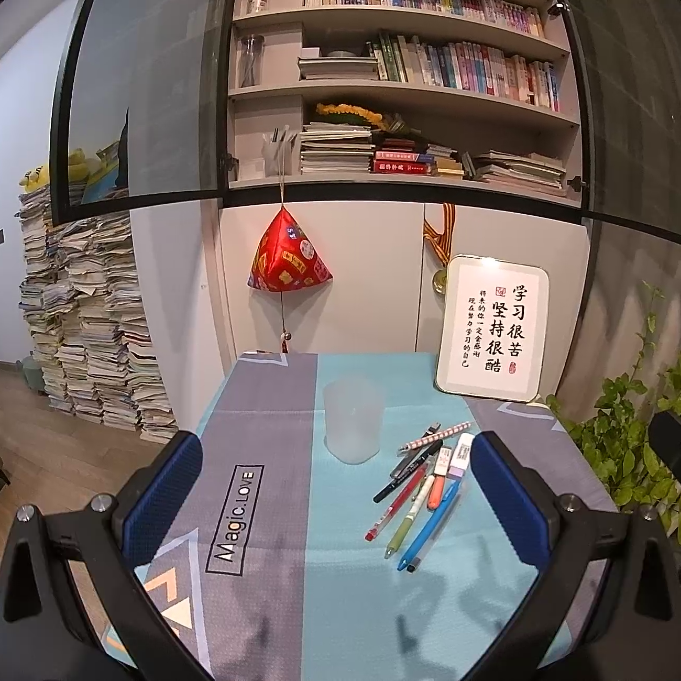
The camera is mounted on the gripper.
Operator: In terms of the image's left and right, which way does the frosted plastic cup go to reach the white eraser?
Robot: right
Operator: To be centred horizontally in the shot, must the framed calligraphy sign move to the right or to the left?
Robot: left
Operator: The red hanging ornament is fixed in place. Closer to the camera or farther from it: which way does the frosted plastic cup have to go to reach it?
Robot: farther
